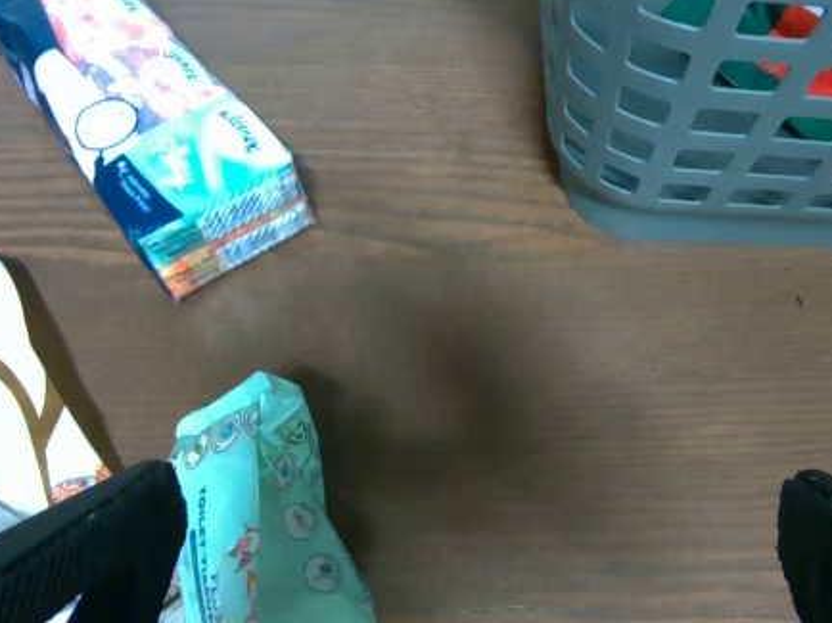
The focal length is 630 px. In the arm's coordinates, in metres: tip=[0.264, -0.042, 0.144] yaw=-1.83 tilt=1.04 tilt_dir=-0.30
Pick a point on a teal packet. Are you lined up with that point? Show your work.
Teal packet: pixel (267, 566)
Where the gripper would land, going straight down: (447, 609)
Gap right in the picture ≈ -0.055 m
Gap up in the picture ≈ 0.005 m
Picture right, in the arm's axes = (cos(yaw), sin(yaw)) = (cos(-1.83), sin(-1.83)) = (-0.256, -0.967)
Picture up, in the arm's axes = (-sin(yaw), cos(yaw)) = (0.967, -0.256)
Move = gap right * picture right + gap up * picture up = -0.055 * (-0.256, -0.967) + 0.005 * (0.967, -0.256) = (0.019, 0.052) m
Goal = tip + move = (0.264, -0.042) + (0.019, 0.052) = (0.283, 0.010) m
Distance to move = sqrt(0.019^2 + 0.052^2) = 0.055 m
Lined up (within 0.02 m)? 0.055 >= 0.02, so no
